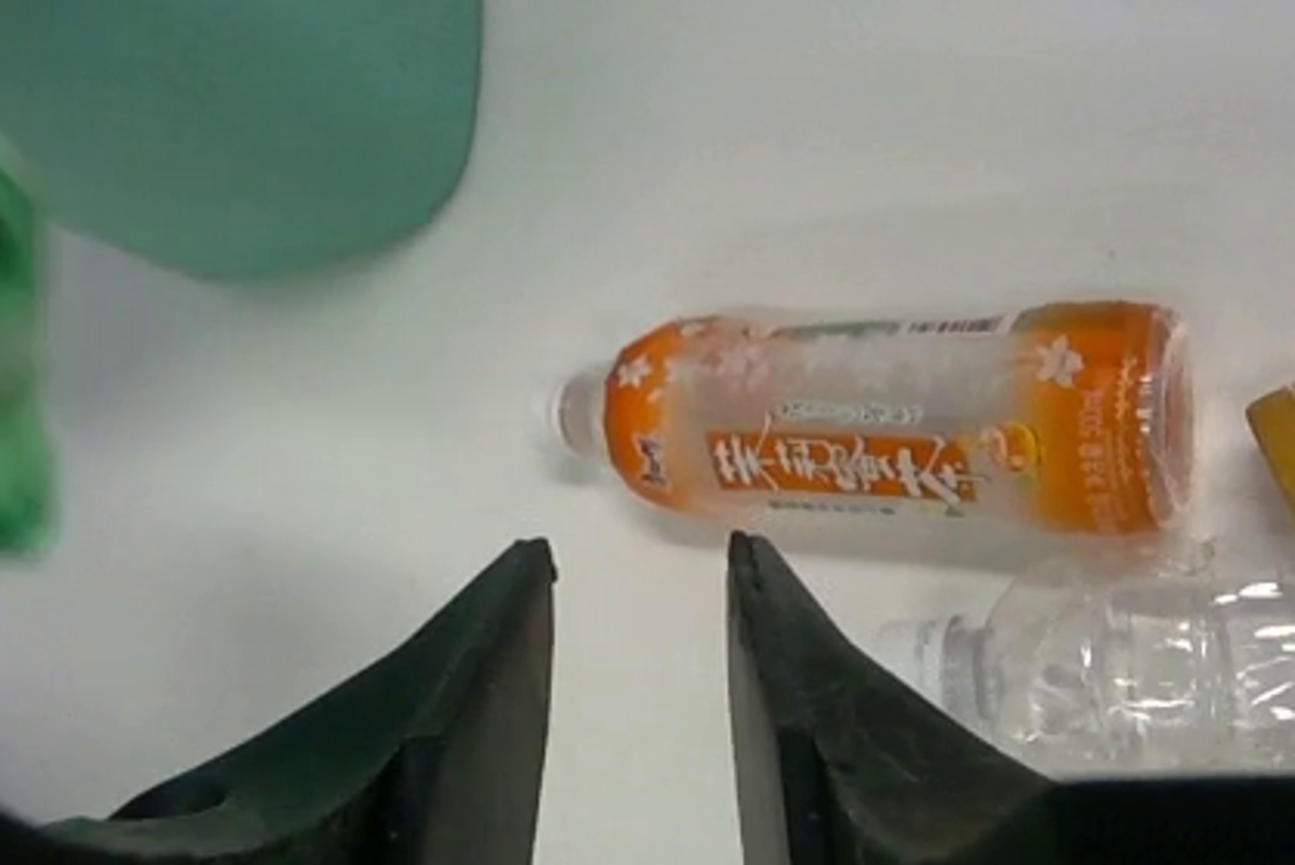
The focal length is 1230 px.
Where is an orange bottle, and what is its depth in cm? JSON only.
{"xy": [1042, 420], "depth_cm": 31.8}
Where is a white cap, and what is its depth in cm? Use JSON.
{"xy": [906, 646], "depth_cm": 33.5}
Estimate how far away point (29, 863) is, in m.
0.039
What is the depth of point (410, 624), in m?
0.477
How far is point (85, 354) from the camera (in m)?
0.634
